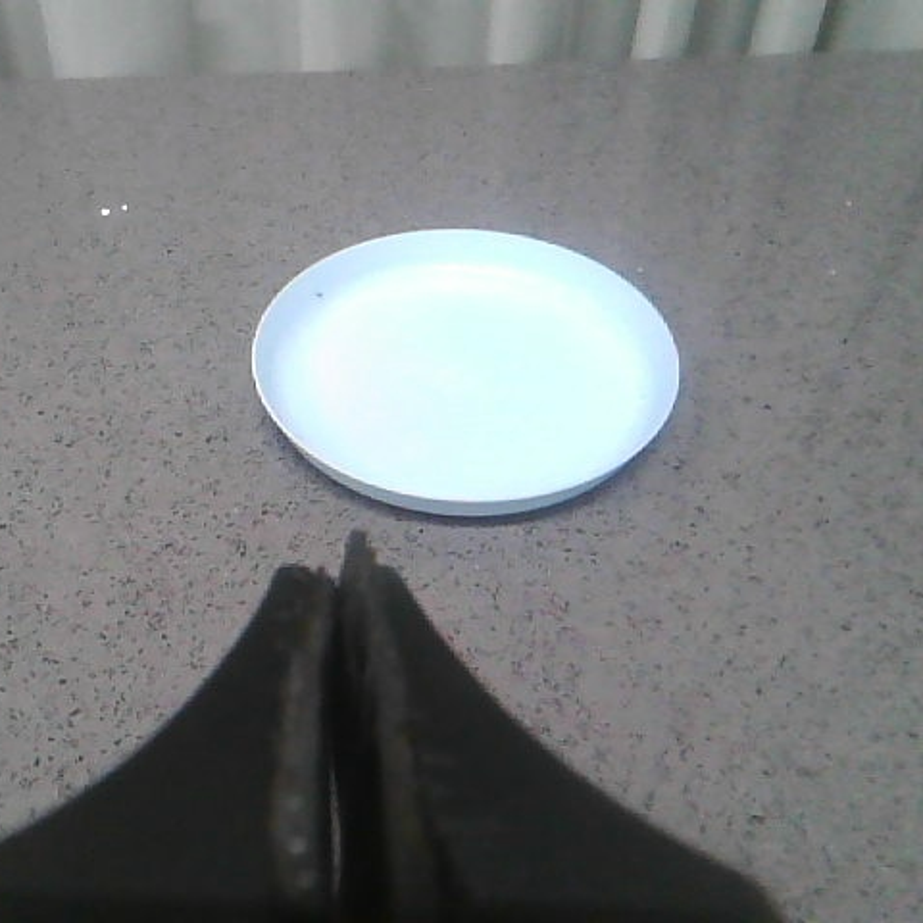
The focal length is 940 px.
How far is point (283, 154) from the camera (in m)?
0.583
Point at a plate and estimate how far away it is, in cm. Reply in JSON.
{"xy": [458, 374], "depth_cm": 42.8}
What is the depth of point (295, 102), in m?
0.635
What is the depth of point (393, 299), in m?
0.468
